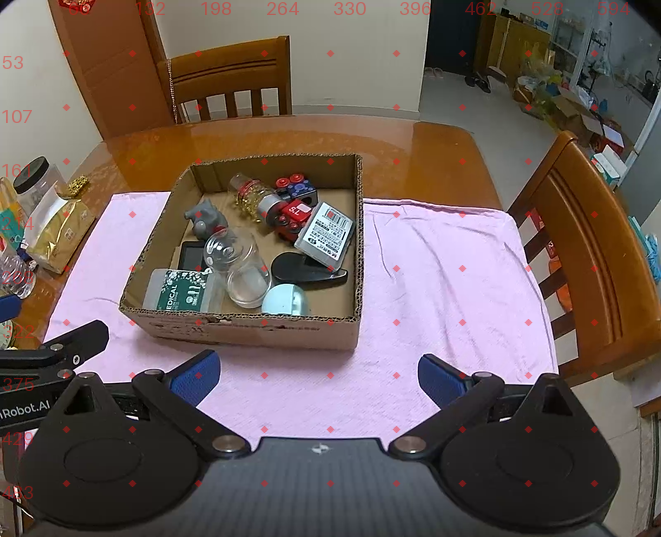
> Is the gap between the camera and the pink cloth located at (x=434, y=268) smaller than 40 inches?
Yep.
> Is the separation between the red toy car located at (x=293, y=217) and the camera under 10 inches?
Nope.
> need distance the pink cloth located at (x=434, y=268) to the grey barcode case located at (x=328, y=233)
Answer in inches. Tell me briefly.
Just about 5.5 inches.
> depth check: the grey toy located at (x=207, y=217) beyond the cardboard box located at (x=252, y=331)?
Yep.
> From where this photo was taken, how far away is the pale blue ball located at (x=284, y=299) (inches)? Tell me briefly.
I'd estimate 12.4 inches.
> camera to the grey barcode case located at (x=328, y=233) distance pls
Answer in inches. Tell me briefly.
Close to 13.5 inches.
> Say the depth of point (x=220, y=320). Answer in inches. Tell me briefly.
It's 10.5 inches away.
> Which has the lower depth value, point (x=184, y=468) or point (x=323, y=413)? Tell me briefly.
Point (x=184, y=468) is the nearer one.
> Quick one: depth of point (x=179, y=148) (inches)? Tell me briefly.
It's about 21.6 inches away.
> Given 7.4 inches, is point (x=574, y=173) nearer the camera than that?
Nope.
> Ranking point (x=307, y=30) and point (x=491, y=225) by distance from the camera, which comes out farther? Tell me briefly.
Looks like point (x=307, y=30).
